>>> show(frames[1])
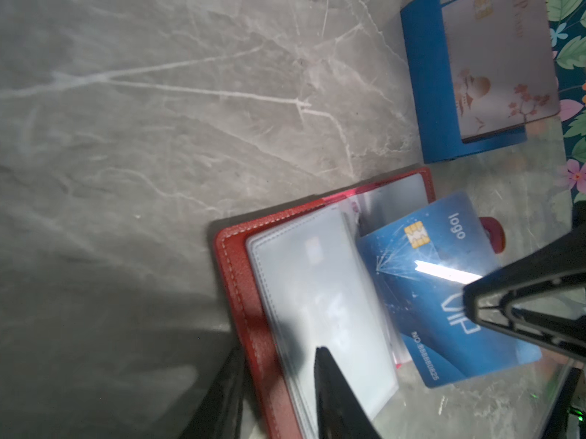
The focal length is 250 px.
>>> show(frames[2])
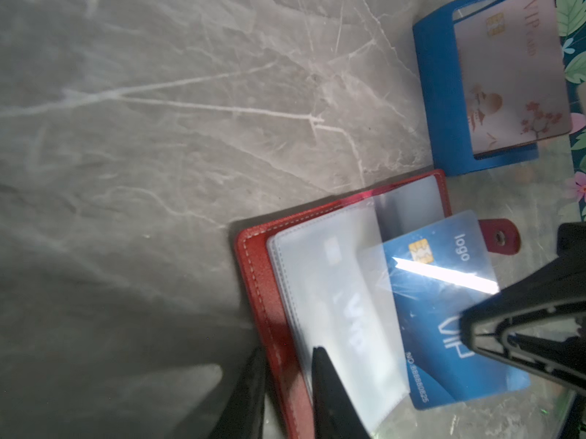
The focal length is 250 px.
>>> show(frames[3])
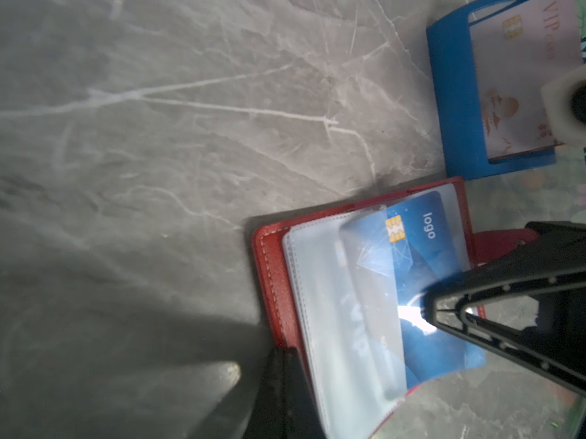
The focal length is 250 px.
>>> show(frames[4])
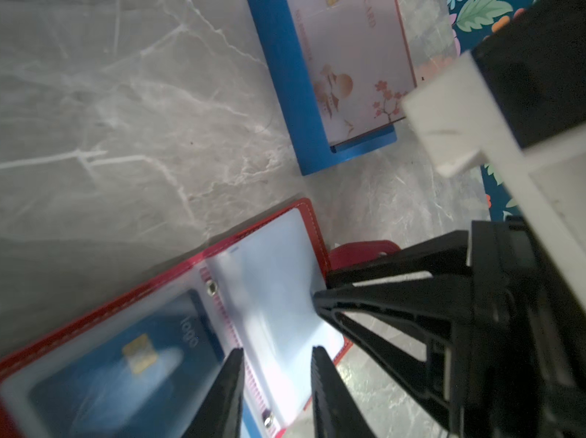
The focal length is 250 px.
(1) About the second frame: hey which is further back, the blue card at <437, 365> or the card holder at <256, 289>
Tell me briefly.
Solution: The blue card sits farther back.
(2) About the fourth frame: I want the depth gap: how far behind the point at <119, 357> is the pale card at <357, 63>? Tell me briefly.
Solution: Around 2.4 inches, I think.
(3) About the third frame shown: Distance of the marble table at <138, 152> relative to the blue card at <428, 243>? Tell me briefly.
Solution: approx 5.2 inches
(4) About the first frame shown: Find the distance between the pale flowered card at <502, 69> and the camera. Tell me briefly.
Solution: Roughly 6.6 inches from the viewpoint.
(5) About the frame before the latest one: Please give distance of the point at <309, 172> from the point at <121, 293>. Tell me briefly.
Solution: The distance is about 3.3 inches.
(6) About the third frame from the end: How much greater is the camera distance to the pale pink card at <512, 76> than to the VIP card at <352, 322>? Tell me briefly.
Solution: 1.9 inches.
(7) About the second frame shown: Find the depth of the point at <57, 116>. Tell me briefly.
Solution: 2.8 inches from the camera.
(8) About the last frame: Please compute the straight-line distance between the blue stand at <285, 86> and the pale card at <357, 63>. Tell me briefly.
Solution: 1.7 inches
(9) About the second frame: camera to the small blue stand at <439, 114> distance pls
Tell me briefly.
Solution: 7.0 inches or so.
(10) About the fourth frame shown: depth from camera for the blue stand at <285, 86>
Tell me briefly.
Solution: Looks like 6.0 inches.
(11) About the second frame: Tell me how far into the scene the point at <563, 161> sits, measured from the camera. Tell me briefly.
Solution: It's about 15.6 inches away.
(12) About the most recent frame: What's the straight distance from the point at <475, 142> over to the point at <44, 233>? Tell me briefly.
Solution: ~5.5 inches
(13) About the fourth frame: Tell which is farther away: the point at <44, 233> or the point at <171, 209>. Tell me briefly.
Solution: The point at <171, 209> lies farther out.
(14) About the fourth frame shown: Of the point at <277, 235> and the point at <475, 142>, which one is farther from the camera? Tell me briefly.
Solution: The point at <277, 235> sits farther back.
